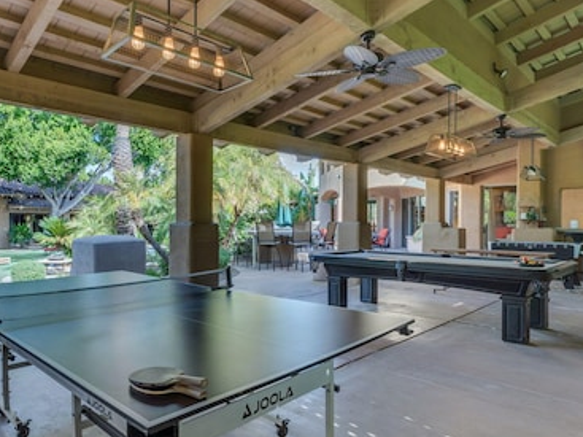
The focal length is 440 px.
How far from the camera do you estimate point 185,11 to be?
415cm

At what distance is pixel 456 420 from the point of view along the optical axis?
3.36 meters

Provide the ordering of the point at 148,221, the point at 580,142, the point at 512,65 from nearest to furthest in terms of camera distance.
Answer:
the point at 512,65, the point at 148,221, the point at 580,142

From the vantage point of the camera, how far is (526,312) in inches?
211

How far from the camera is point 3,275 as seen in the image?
33.8ft

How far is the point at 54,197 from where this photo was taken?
15.0 meters

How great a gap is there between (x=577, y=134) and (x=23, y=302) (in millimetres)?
11829

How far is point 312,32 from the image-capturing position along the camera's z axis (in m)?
4.86

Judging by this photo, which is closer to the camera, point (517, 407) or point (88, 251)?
point (517, 407)

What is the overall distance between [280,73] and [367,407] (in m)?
3.64

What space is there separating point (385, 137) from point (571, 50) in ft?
10.8

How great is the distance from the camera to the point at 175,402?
1335 mm

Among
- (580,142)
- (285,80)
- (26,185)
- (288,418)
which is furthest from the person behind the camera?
(26,185)

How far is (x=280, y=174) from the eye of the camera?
37.2 ft

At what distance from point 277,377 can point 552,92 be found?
8.06 metres

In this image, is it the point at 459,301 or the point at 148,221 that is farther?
the point at 148,221

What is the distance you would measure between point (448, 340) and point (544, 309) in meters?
1.61

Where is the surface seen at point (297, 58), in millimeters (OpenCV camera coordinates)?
(23, -1803, 5019)

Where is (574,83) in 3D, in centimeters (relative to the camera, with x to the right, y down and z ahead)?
(433, -214, 792)

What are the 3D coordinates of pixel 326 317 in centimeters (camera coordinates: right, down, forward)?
(17, 56, 256)

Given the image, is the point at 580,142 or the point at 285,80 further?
the point at 580,142

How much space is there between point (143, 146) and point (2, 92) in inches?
411

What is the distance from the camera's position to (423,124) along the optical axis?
31.0 ft
